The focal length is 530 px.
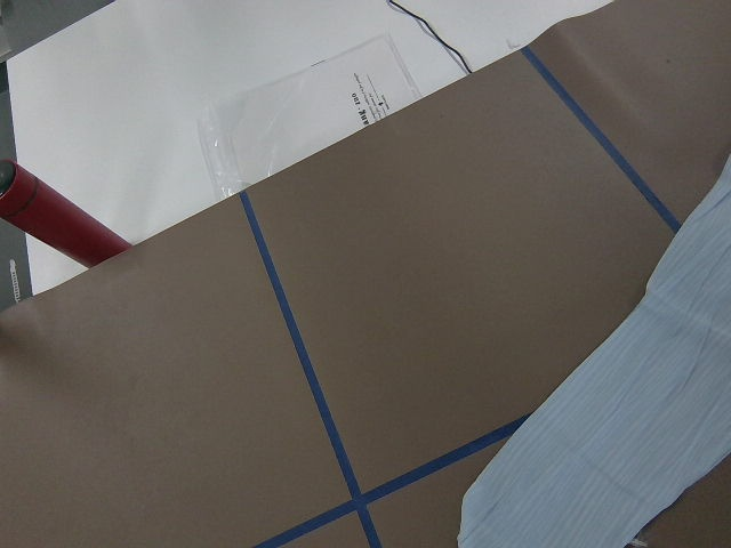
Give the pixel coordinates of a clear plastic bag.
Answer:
(310, 103)

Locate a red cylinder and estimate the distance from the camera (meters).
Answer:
(57,223), 0.633 meters

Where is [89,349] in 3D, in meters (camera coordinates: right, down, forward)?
(-0.333, 0.088, 0.640)

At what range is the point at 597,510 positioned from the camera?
17.95 inches

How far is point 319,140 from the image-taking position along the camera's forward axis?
2.696ft

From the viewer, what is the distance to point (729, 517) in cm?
43.3

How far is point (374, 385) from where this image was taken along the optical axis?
21.43 inches

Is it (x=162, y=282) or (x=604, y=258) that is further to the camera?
(x=162, y=282)

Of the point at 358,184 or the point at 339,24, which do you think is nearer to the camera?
the point at 358,184

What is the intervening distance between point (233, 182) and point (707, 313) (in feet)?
2.122

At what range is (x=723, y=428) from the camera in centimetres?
45.8

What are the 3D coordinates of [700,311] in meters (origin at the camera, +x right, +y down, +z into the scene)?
(0.316, 0.032, 0.500)

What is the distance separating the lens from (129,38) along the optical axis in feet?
3.365

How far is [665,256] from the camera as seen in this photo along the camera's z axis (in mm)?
528

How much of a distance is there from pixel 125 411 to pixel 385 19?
0.721 m

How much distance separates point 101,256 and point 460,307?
0.477 metres

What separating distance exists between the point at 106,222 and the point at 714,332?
832 mm

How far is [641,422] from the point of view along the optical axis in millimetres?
474

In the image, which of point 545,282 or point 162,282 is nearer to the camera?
point 545,282
